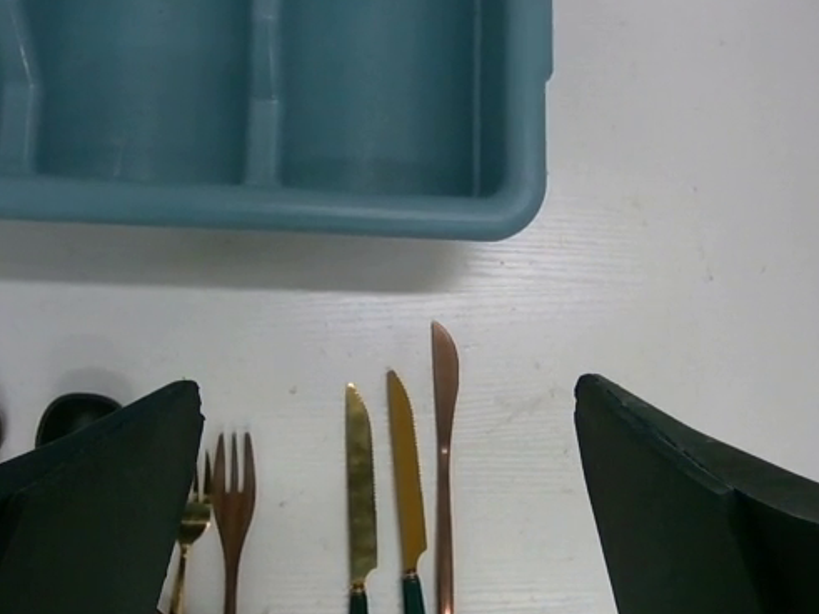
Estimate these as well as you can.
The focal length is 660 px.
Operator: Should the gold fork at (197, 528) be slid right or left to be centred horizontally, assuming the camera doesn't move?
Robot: right
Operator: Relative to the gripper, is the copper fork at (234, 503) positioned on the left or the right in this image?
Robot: left
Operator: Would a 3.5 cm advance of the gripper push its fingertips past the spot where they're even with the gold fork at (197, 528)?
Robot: nope
